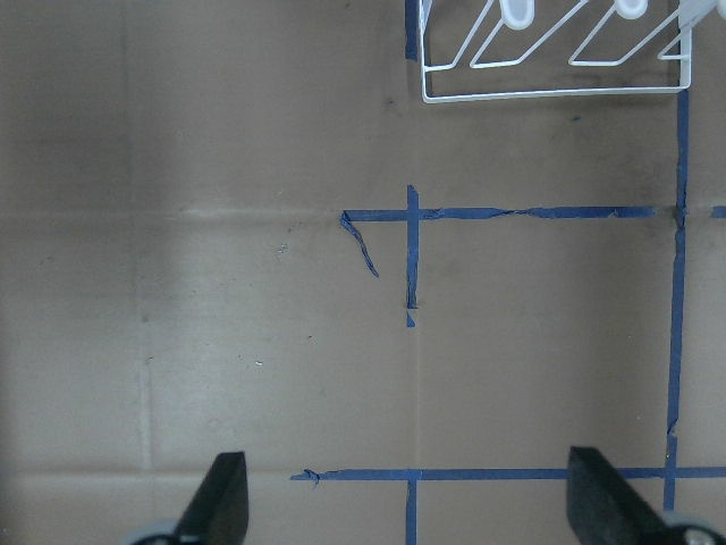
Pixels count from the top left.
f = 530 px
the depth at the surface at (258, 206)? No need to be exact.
Depth: 19 inches.
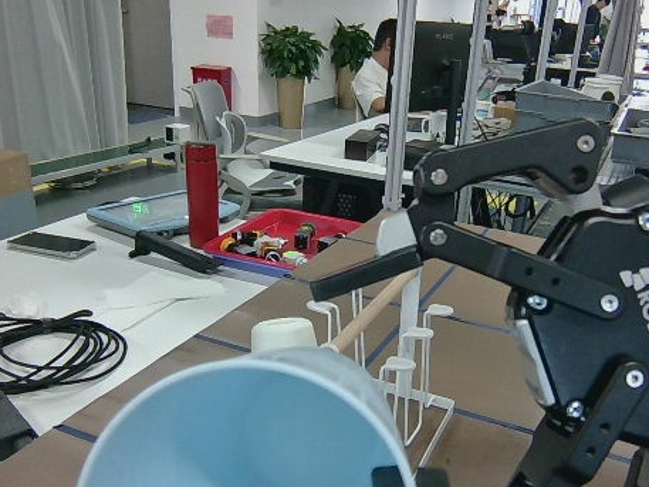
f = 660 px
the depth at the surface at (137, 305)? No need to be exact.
Depth: 46 inches.
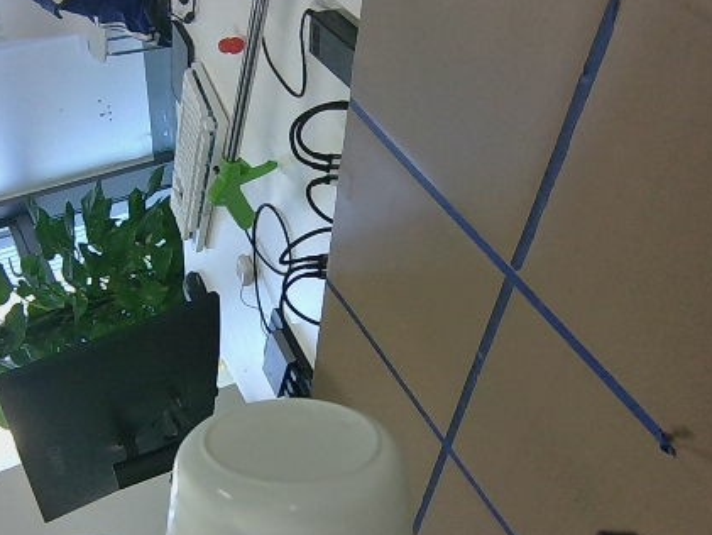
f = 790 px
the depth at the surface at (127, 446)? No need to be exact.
Depth: 48 inches.
